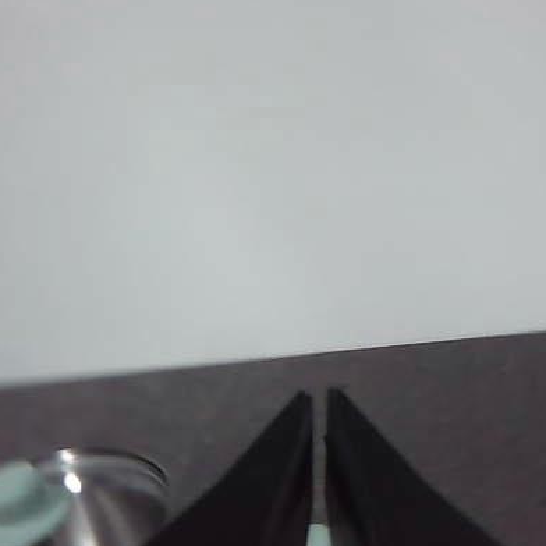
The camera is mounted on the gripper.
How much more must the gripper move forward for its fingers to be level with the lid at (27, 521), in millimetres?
Close to 154 millimetres.
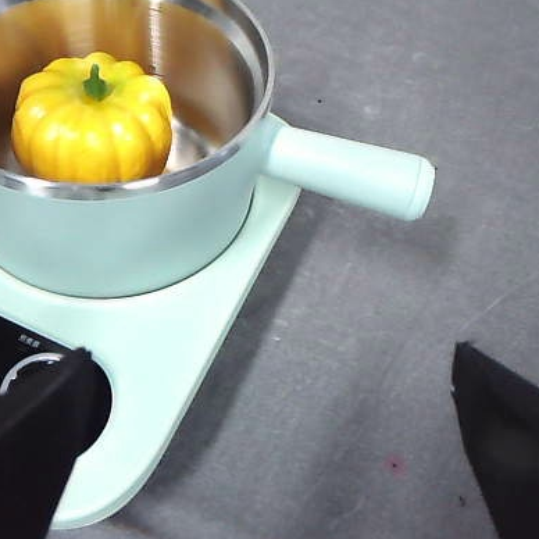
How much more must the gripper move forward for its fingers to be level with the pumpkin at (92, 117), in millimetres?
Close to 194 millimetres.
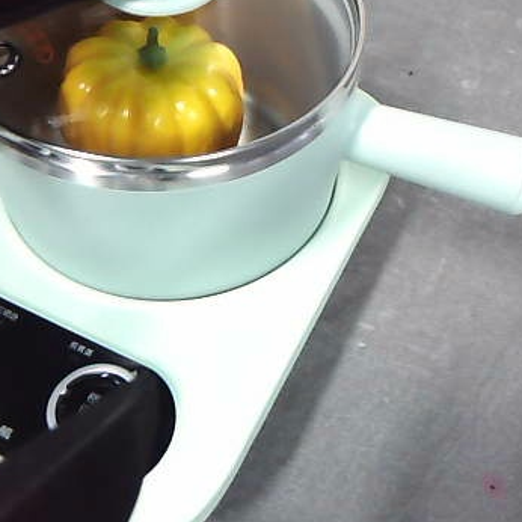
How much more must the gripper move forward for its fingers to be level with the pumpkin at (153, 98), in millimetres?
Close to 177 millimetres.
